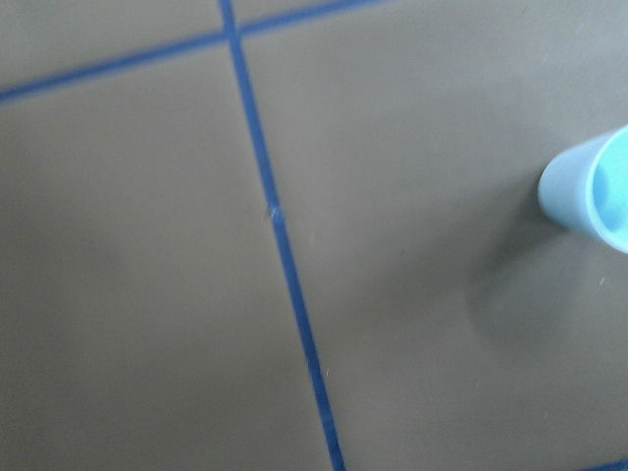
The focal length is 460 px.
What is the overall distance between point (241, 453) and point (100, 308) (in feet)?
0.532

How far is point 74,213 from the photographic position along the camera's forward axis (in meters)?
0.355

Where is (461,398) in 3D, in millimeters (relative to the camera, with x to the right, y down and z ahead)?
(117, 128, 363)

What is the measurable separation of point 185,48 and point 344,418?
31.2 centimetres

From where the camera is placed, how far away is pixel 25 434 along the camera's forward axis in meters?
0.369

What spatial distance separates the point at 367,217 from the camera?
1.155 feet

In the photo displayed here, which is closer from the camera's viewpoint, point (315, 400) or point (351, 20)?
point (351, 20)

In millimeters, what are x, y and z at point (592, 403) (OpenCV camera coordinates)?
(221, 132, 362)

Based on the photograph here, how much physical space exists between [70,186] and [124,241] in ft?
0.194

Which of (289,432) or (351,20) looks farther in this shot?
(289,432)

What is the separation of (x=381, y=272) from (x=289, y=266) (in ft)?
0.234

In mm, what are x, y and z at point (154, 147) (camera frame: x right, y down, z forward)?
(-122, -69, 350)

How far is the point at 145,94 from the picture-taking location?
1.137 feet

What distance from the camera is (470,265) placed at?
35.4 cm

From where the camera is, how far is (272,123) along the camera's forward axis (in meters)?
0.347

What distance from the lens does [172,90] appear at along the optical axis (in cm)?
34.6

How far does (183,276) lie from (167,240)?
0.030m

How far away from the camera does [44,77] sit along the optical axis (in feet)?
1.136

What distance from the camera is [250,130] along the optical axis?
1.141 ft

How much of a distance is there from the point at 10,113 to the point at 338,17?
0.261 m
